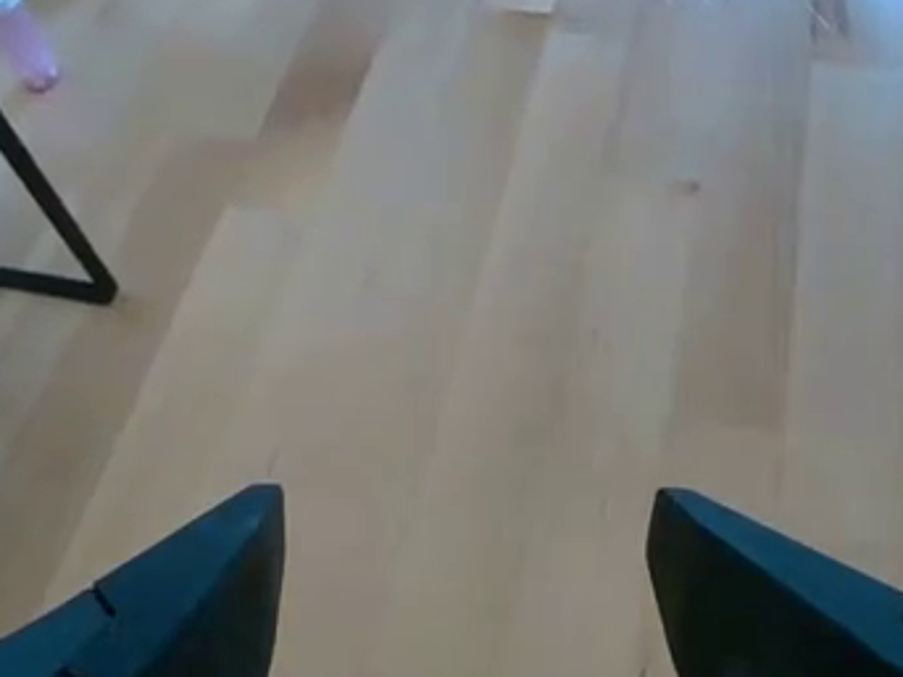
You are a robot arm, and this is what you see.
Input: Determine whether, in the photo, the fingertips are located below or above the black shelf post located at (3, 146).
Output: Below
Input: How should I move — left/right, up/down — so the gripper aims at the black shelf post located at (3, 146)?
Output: Left: 0.162 meters, up: 0.032 meters
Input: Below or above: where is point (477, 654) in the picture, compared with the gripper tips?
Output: Below
